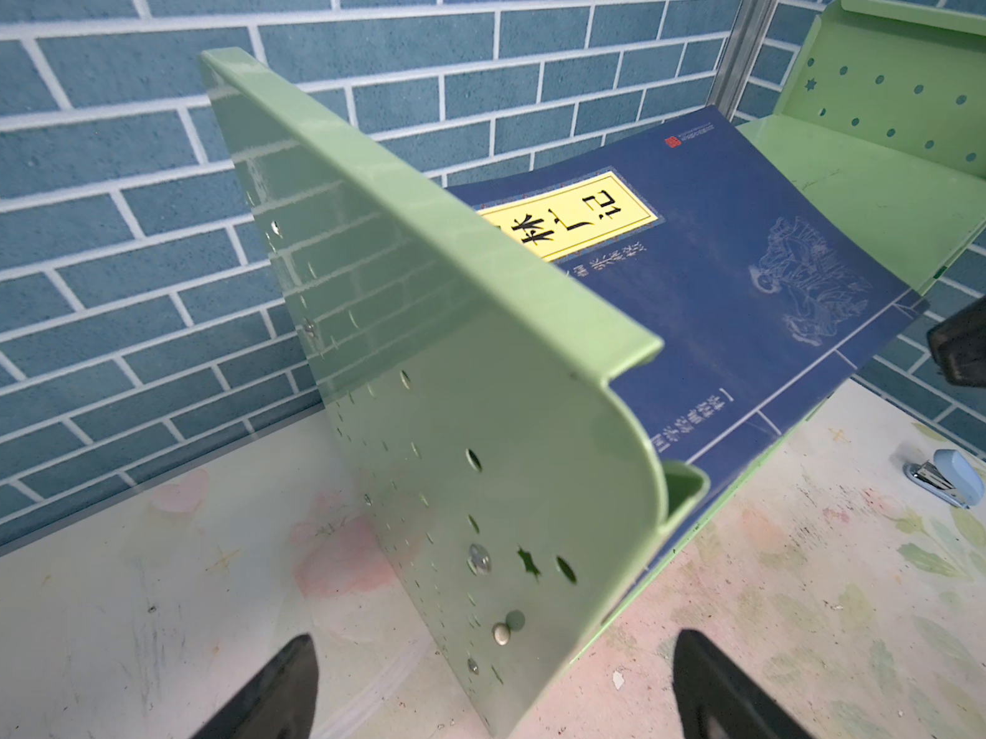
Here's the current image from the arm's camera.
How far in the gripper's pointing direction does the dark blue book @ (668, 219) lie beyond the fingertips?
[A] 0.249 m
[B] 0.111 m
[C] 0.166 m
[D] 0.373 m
B
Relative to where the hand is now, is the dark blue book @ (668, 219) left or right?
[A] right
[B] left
A
